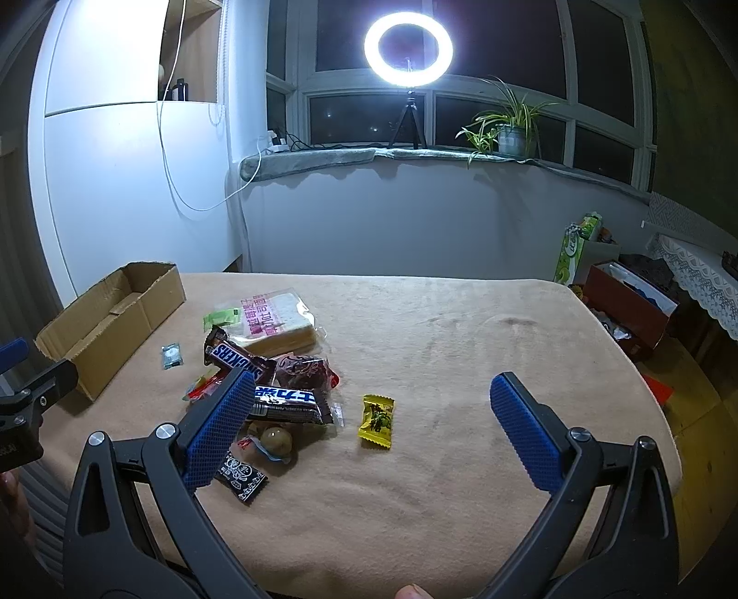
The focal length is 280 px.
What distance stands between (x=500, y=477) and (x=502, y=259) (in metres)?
0.80

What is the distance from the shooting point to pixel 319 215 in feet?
2.73

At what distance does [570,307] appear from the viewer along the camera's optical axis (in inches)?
14.25

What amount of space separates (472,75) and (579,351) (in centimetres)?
155.3

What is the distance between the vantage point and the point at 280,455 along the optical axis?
0.590 feet

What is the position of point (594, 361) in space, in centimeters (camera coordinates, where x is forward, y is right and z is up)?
(25.7, 27.1, -8.5)

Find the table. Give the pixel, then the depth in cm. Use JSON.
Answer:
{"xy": [461, 350], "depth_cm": 30.5}

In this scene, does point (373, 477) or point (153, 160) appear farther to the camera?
point (153, 160)

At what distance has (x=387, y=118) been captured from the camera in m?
1.34

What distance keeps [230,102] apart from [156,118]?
34.4 cm

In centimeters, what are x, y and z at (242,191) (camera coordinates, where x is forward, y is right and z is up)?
(80.5, -40.9, 31.8)

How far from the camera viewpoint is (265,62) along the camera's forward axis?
2.666 feet

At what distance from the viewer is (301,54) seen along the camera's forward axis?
111.6 centimetres

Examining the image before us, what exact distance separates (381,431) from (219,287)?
14.50 inches

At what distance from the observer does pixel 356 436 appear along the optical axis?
0.21 meters

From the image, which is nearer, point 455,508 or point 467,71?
point 455,508

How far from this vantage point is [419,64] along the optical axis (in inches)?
25.48

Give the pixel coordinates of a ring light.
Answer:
[408, 49]

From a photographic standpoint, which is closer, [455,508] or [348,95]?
[455,508]
